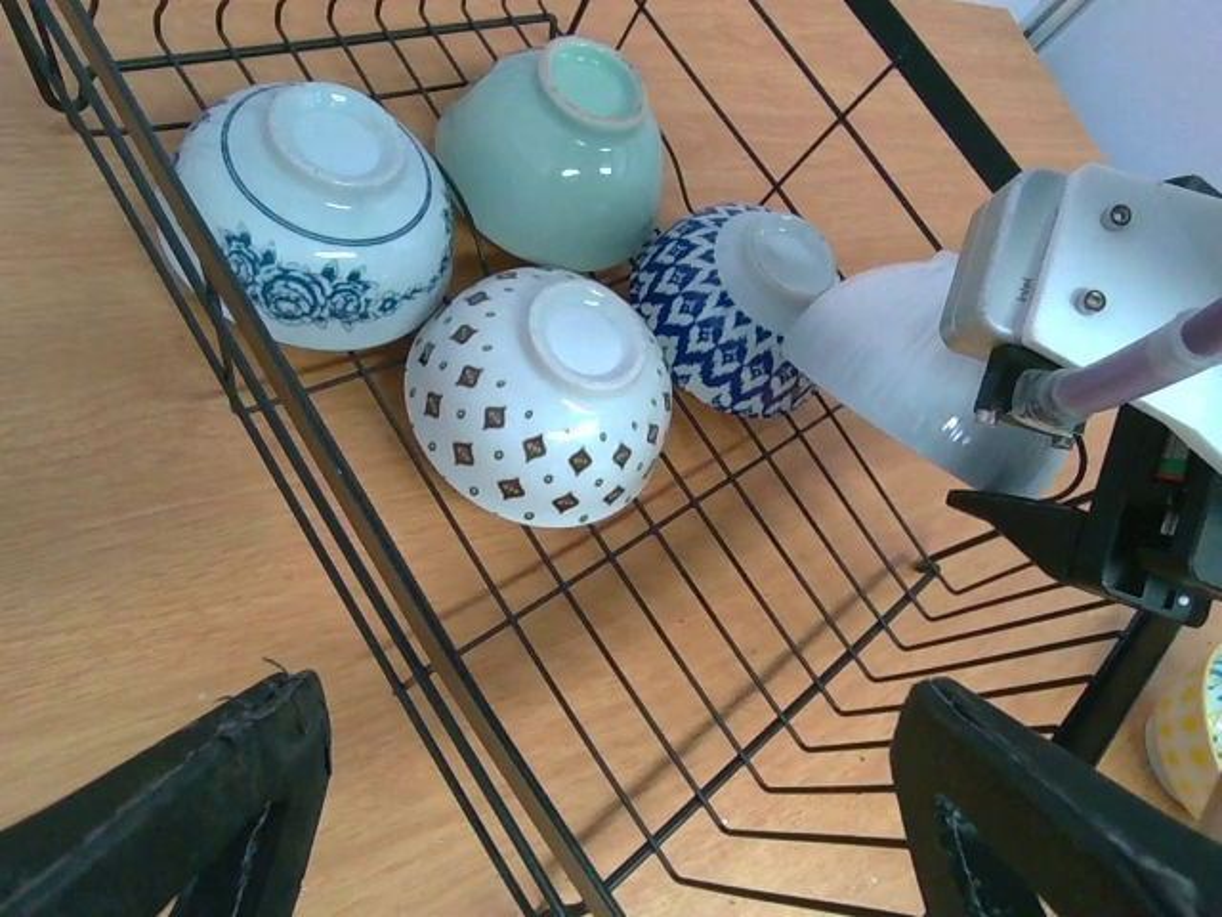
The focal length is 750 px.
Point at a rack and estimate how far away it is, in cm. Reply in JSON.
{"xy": [625, 688], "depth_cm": 31.7}
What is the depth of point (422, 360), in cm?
28.8
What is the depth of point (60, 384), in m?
0.28
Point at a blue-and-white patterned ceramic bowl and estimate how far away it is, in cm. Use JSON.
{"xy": [732, 276], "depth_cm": 33.3}
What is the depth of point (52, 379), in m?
0.28
